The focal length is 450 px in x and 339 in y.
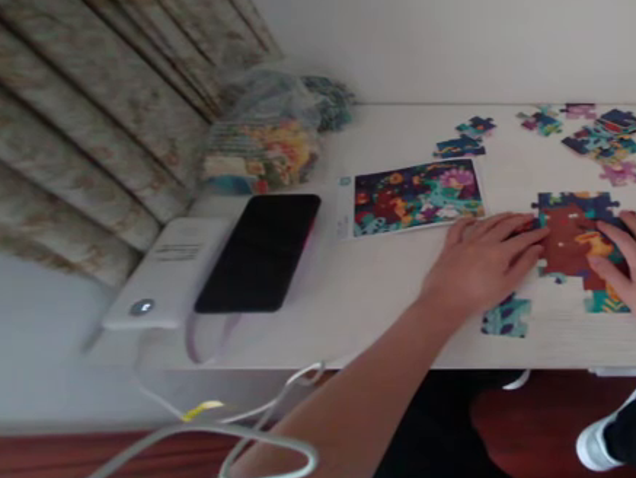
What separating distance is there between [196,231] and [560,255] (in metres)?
0.402

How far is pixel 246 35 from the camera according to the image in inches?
23.04

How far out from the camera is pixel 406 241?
56.1cm

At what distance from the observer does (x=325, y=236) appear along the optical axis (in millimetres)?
598

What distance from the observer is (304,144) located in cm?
62.5

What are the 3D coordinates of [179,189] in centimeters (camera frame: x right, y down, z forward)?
(-15.0, -8.5, 66.3)

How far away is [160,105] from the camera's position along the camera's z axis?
57.9 centimetres

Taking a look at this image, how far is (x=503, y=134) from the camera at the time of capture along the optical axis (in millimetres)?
579

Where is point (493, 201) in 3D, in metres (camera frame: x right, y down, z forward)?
(0.195, -0.048, 0.535)

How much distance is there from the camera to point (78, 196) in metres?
0.527

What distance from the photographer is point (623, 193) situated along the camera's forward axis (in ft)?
1.535

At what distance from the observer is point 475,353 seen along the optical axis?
0.455 metres

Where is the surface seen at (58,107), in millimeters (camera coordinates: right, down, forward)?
(-190, -144, 463)
